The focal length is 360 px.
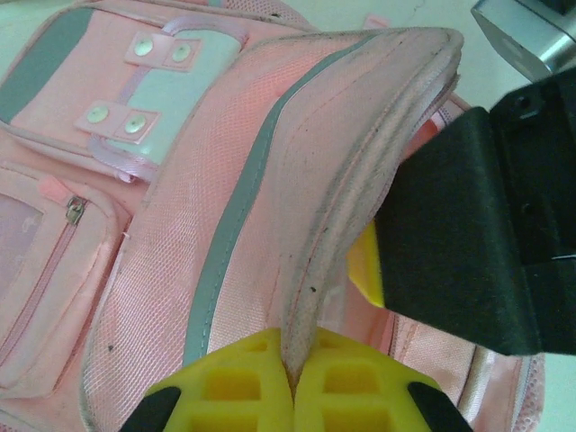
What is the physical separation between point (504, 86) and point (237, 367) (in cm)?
39.8

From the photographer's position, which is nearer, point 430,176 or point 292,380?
point 292,380

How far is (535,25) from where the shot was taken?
0.11 metres

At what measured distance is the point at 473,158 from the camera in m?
0.08

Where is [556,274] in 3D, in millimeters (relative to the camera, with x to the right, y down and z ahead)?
(57, 12, 74)

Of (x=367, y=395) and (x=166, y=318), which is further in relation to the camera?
(x=166, y=318)

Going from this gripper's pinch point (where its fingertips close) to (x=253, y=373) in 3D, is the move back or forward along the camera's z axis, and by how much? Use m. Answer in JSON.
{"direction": "back", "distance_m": 0.023}

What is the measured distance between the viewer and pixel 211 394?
0.212 ft

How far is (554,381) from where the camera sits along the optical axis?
0.28m

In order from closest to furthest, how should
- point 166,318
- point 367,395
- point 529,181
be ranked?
point 367,395 → point 529,181 → point 166,318

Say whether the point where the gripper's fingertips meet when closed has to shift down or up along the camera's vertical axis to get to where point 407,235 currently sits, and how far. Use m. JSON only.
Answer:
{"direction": "up", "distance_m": 0.029}

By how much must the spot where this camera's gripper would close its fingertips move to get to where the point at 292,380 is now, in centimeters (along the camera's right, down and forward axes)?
(-0.1, -0.4, -2.7)

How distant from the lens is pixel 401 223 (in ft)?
0.33

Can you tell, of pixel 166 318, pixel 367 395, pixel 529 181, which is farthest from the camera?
pixel 166 318

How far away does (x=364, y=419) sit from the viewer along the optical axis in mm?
59

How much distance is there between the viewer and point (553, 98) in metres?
0.08

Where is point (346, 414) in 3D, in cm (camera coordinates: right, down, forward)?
(1.0, 3.3, 5.9)

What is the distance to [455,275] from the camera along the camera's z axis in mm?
86

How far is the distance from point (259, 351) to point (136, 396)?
9.0 cm

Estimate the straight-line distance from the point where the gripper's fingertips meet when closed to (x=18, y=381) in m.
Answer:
0.19

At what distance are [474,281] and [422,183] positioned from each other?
1.11 inches

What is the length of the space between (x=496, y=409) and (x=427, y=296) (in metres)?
0.14

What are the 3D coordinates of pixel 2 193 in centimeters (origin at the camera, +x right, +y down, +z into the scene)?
(-18.4, -1.4, 22.5)

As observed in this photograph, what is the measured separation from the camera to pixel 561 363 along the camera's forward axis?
284 mm
